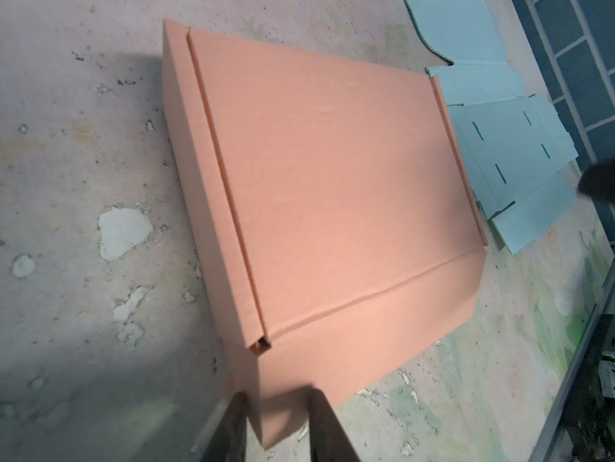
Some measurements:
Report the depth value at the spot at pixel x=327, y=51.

It's 0.198 meters away.

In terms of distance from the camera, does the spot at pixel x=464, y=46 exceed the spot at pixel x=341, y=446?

Yes.

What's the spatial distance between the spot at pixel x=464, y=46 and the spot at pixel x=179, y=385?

They're about 0.403 meters apart.

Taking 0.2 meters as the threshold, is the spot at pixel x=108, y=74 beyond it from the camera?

No.

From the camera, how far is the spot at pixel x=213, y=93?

I'd estimate 0.083 meters.

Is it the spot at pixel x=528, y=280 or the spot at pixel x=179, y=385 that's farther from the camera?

The spot at pixel x=528, y=280 sits farther back.

